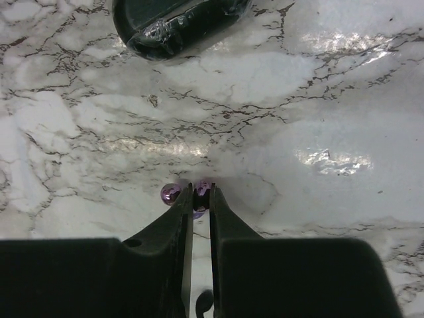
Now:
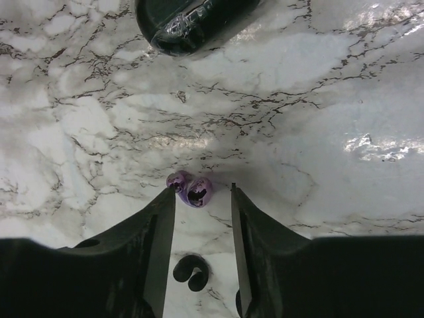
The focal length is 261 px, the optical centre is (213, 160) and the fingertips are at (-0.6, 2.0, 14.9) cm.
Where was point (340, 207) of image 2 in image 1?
[299, 216]
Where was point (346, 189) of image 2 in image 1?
[306, 199]
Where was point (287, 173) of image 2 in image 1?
[252, 182]
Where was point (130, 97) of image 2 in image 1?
[98, 96]
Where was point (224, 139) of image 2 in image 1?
[193, 146]
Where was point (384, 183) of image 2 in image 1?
[338, 195]
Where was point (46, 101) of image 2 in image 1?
out of view
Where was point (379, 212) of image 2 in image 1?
[333, 222]
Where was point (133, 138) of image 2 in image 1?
[98, 139]
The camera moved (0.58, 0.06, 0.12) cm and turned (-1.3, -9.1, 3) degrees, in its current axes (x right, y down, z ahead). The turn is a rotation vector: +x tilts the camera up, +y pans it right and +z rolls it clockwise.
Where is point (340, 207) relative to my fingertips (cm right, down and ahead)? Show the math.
Same point in image 1: (299, 216)
Lens distortion: small
Without the rotation = (299, 216) rotated by (1.3, 9.1, -3) degrees = (350, 208)
Parallax in x = 350 - 340 = 10 px
Pixels from centre = 350 - 213 = 137 px
Depth = (focal length · move right - pixels from centre · move ahead) / parallax = (261 · 0.58 - 137 · 0.12) / 10 = (151.38 - 16.44) / 10 = 134.94 / 10 = 13.5 cm
Right of the camera = (x - centre x) · depth / focal length = (340 - 213) · 13.5 / 261 = 6.6 cm
Down from the camera = (y - centre y) · depth / focal length = (207 - 160) · 13.5 / 261 = 2.4 cm
From the fingertips = (right, down, depth) - fingertips = (6.6, 2.4, 13.5) - (-0.6, 2.0, 14.9) = (7.2, 0.4, -1.4) cm
Between the fingers? no
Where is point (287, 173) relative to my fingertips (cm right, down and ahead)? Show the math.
Same point in image 1: (252, 182)
Lens distortion: small
Without the rotation = (252, 182) rotated by (1.3, 9.1, -3) degrees = (297, 173)
Parallax in x = 297 - 287 = 10 px
Pixels from centre = 297 - 213 = 84 px
Depth = (focal length · move right - pixels from centre · move ahead) / parallax = (261 · 0.58 - 84 · 0.12) / 10 = (151.38 - 10.08) / 10 = 141.3 / 10 = 14.1 cm
Right of the camera = (x - centre x) · depth / focal length = (287 - 213) · 14.1 / 261 = 4.0 cm
Down from the camera = (y - centre y) · depth / focal length = (173 - 160) · 14.1 / 261 = 0.7 cm
From the fingertips = (right, down, depth) - fingertips = (4.0, 0.7, 14.1) - (-0.6, 2.0, 14.9) = (4.6, -1.3, -0.8) cm
Between the fingers? maybe
